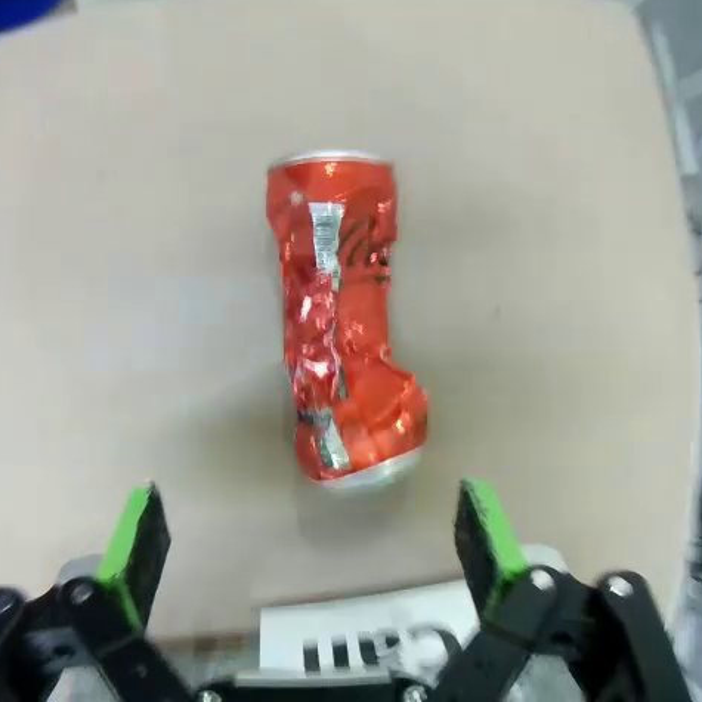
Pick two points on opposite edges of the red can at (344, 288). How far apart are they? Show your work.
True size ~ 12.6 cm
Edge pixels: (328, 151), (368, 484)
Size in pixels = sqrt((368 - 328)**2 + (484 - 151)**2) = 335 px
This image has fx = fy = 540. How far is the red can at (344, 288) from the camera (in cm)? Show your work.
Depth = focal length * true size / size in pixels = 540 * 12.6 / 335 = 20.3 cm
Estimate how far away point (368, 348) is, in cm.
20.4
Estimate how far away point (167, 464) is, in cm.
24.1
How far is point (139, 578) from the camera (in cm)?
10.8
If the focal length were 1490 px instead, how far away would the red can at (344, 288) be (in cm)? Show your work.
Depth = focal length * true size / size in pixels = 1490 * 12.6 / 335 = 56.0 cm
